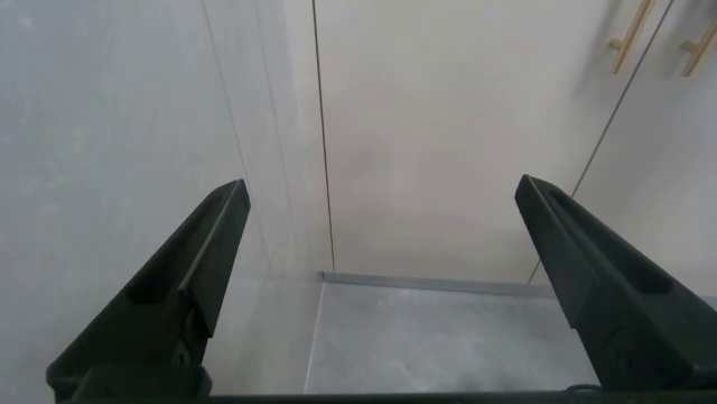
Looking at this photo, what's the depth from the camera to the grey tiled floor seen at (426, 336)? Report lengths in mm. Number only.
760
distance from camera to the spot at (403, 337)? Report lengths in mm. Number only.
752
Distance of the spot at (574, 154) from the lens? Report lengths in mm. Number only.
545
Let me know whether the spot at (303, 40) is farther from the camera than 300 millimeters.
Yes
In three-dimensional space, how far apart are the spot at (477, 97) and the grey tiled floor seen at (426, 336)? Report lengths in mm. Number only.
494
